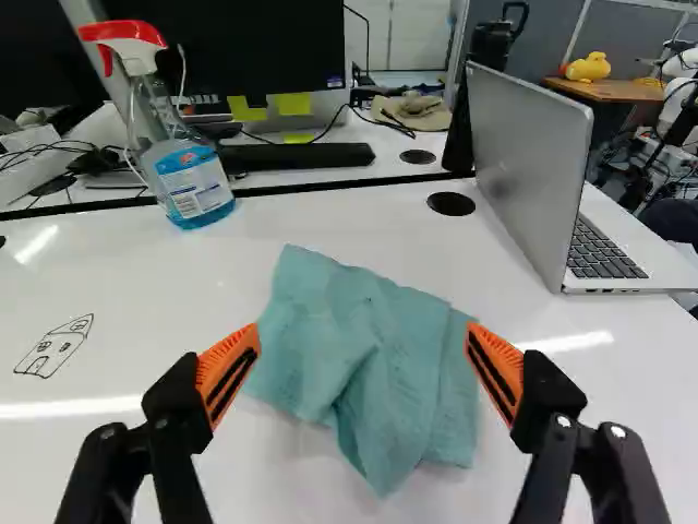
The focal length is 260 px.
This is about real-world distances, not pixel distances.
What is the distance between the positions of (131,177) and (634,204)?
2.430 m

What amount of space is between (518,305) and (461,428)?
17.6 centimetres

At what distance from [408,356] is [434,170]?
0.479 m

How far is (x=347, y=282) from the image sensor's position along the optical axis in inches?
11.85

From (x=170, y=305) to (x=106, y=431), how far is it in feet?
0.856

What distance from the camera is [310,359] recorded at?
23.8 cm

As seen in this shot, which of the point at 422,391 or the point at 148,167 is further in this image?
the point at 148,167

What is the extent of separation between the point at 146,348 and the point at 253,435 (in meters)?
0.162

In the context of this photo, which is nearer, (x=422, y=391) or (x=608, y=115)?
(x=422, y=391)

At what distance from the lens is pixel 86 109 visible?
0.609m

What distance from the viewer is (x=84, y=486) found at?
0.267ft

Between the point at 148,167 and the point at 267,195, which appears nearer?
the point at 148,167

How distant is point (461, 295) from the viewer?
33.1 centimetres

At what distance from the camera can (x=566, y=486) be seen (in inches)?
3.23

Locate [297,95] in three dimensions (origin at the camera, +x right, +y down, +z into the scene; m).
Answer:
(-0.139, -0.401, 0.589)

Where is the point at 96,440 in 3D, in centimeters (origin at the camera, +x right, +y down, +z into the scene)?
(-10.0, 6.4, 9.6)

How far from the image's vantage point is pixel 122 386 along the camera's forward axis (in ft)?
0.816

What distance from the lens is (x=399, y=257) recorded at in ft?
1.261

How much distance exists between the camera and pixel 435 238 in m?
0.417

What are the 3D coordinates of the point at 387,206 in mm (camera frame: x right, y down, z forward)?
(54, -121, 485)

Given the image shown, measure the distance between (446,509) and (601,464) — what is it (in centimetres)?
13.2

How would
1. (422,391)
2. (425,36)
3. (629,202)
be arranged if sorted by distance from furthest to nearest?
(425,36) > (629,202) > (422,391)

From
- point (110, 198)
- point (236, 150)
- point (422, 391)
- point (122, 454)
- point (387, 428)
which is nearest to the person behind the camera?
point (122, 454)
